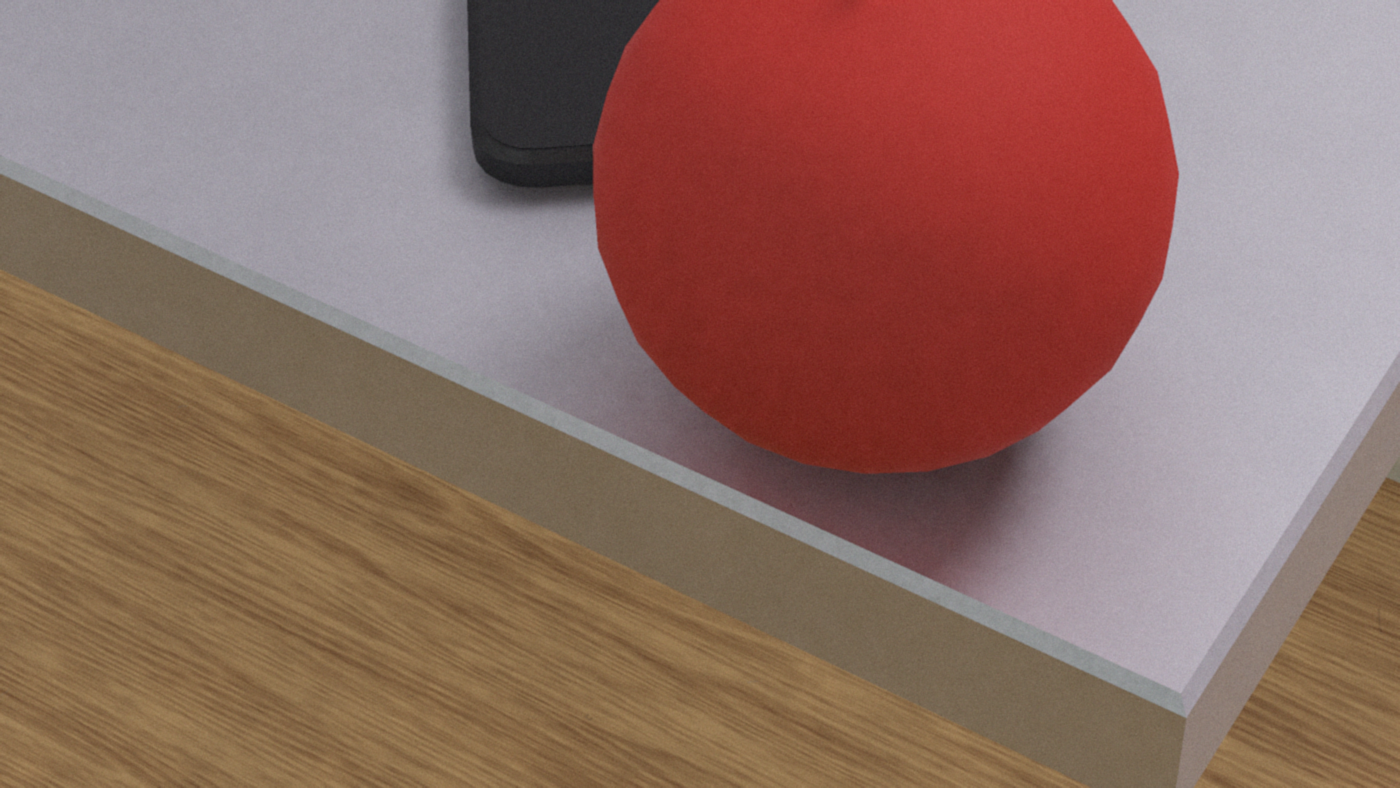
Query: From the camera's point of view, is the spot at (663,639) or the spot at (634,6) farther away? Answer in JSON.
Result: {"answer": "spot at (663,639)"}
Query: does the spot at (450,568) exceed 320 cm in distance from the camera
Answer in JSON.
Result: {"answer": false}
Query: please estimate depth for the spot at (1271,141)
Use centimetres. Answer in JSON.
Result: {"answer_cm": 48.5}
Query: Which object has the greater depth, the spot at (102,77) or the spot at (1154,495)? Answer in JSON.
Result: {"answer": "spot at (102,77)"}
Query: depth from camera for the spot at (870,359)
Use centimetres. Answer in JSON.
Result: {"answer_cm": 39.4}
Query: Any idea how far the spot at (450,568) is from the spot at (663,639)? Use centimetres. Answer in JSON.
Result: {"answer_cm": 12.8}
